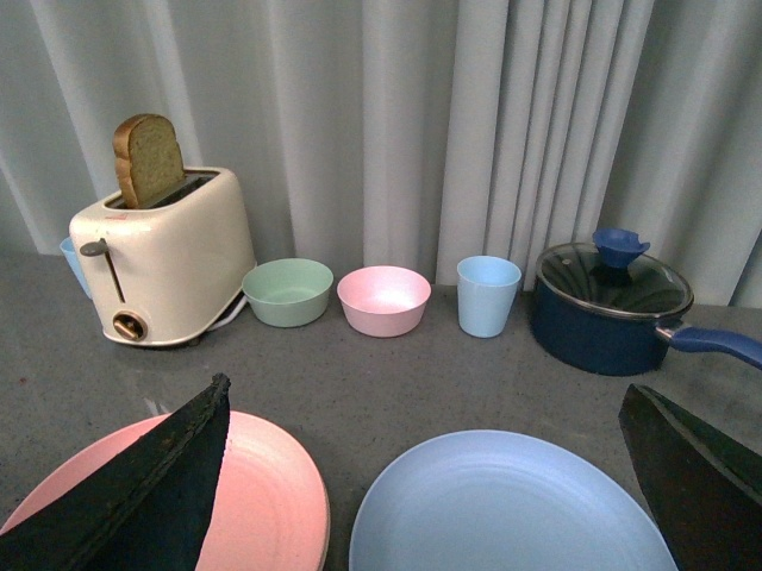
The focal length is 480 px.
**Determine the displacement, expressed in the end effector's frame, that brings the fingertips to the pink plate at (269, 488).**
Left 3.9 inches; down 10.2 inches; forward 6.8 inches.

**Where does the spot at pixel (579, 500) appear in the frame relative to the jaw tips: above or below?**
Below.

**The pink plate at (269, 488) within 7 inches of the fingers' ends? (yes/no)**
No.

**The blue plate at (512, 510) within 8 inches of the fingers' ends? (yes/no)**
No.

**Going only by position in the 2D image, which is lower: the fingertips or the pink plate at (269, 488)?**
The pink plate at (269, 488).

